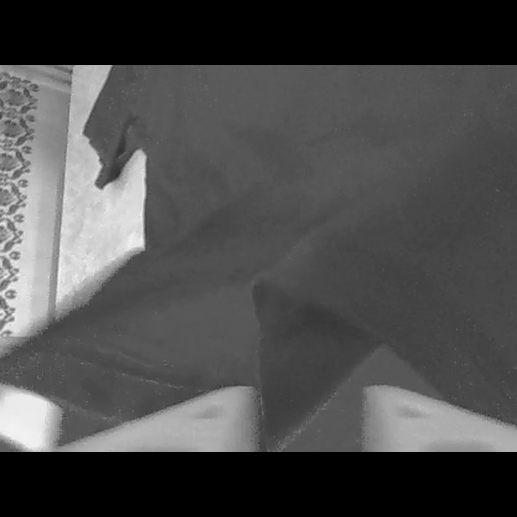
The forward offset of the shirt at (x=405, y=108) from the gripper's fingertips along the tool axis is 0.190m.
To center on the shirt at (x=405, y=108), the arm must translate right.
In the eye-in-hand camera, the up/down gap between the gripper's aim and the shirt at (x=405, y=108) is 0.016m up.
